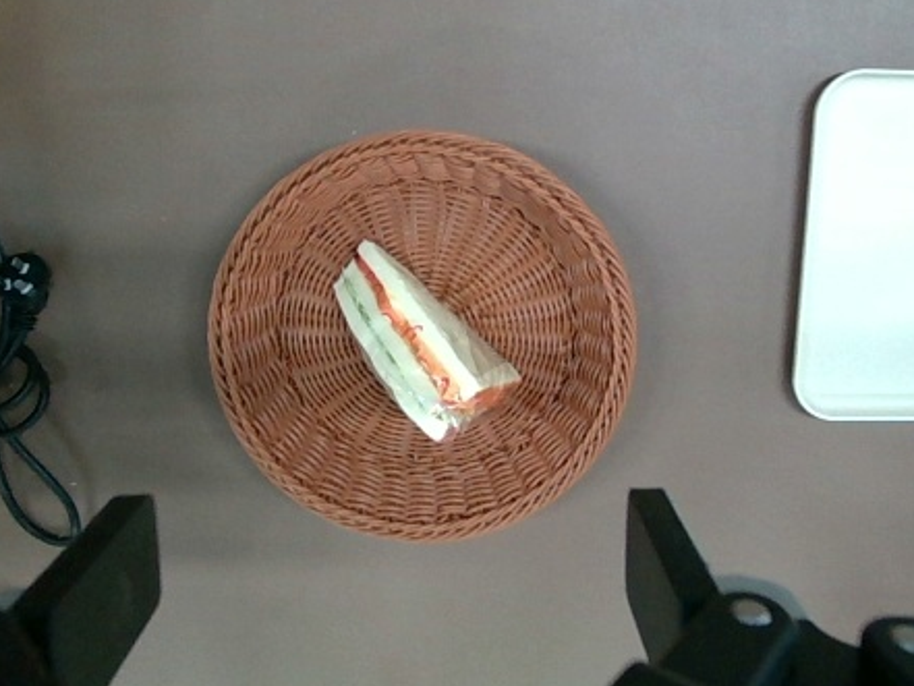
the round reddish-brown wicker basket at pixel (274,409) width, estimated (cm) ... 29
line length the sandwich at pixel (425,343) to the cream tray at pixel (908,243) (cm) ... 37
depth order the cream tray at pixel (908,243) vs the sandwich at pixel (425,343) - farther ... cream tray
